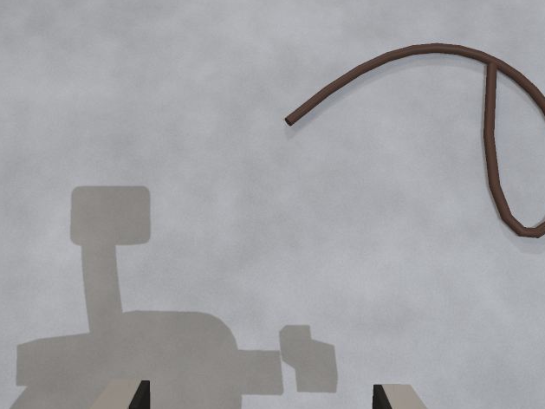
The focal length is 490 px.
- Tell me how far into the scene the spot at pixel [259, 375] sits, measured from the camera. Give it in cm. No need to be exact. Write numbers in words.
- Twenty-three centimetres
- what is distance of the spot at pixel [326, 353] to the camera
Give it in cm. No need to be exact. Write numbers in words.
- Twenty-four centimetres
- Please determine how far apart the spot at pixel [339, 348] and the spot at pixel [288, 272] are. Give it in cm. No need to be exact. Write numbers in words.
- Four centimetres
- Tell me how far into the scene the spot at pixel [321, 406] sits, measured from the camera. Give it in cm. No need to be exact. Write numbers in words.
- Twenty-three centimetres
